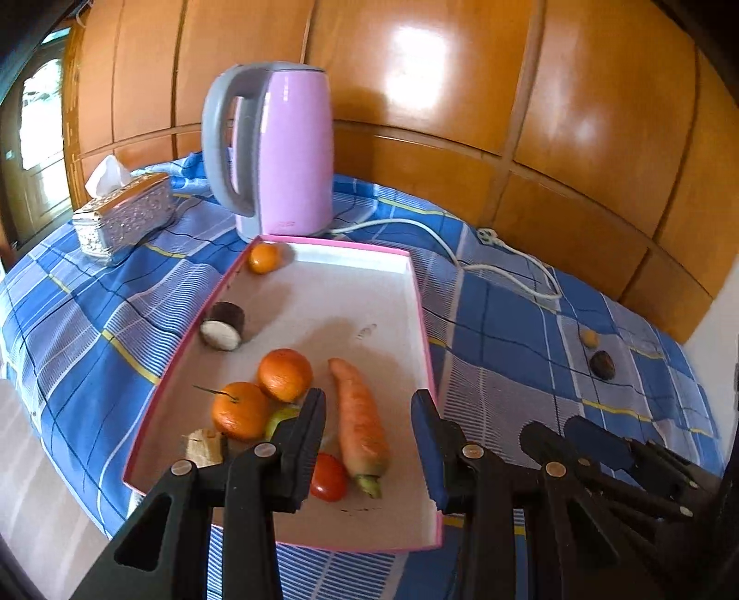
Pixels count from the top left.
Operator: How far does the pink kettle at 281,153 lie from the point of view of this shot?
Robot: 26.7 cm
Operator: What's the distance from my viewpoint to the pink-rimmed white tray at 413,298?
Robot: 26.6 cm
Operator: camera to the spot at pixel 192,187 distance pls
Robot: 48.7 cm
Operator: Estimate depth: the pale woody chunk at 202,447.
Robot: 12.9 cm
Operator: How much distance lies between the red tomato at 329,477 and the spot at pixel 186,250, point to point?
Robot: 34.8 cm
